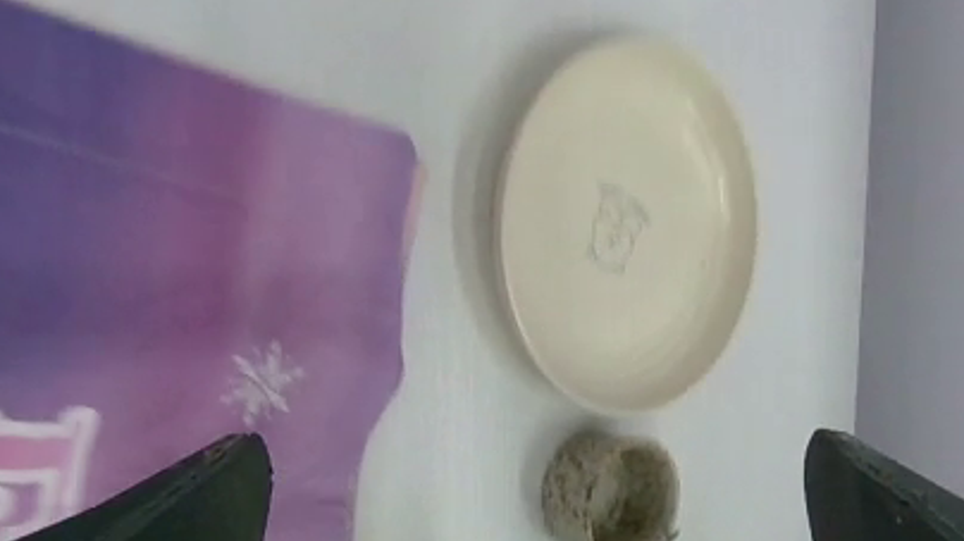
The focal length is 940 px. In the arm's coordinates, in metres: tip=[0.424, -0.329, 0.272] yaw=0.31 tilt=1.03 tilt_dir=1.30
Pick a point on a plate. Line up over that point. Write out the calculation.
Plate: at (623, 218)
Going straight down, the gripper lands at: (80, 355)
Gap right in the picture: about 0.278 m
Gap up in the picture: about 0.057 m
Picture right, in the arm's axes = (cos(yaw), sin(yaw)) = (cos(0.31), sin(0.31)) = (0.952, 0.305)
Picture up, in the arm's axes = (-sin(yaw), cos(yaw)) = (-0.305, 0.952)
Move = gap right * picture right + gap up * picture up = 0.278 * (0.952, 0.305) + 0.057 * (-0.305, 0.952) = (0.247, 0.139) m
Target = tip + move = (0.424, -0.329) + (0.247, 0.139) = (0.671, -0.190) m
Distance to move = sqrt(0.247^2 + 0.139^2) = 0.283 m
Lined up to begin with (within 0.02 m)? 0.283 >= 0.02, so no
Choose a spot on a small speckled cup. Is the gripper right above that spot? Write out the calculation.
Small speckled cup: at (612, 492)
Going straight down, the gripper lands at: (80, 355)
Gap right in the picture: about 0.271 m
Gap up in the picture: about -0.093 m
Picture right, in the arm's axes = (cos(yaw), sin(yaw)) = (cos(0.31), sin(0.31)) = (0.952, 0.305)
Picture up, in the arm's axes = (-sin(yaw), cos(yaw)) = (-0.305, 0.952)
Move = gap right * picture right + gap up * picture up = 0.271 * (0.952, 0.305) + (-0.093) * (-0.305, 0.952) = (0.286, -0.006) m
Target = tip + move = (0.424, -0.329) + (0.286, -0.006) = (0.710, -0.335) m
Distance to move = sqrt(0.286^2 + (-0.006)^2) = 0.286 m
Lined up (within 0.02 m)? 0.286 >= 0.02, so no
